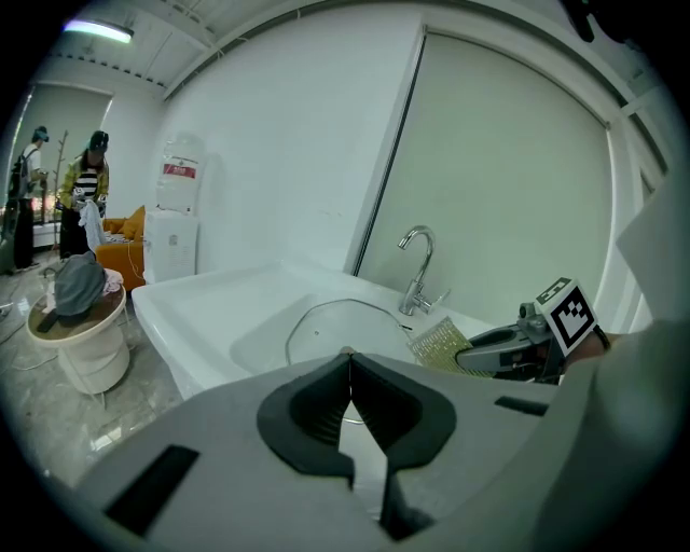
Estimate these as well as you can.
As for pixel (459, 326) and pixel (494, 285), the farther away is pixel (494, 285).
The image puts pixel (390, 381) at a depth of 0.069 m.
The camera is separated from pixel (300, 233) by 0.612 m.
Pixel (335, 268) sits 0.593 m from the camera.
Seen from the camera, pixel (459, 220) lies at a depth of 0.566 m.
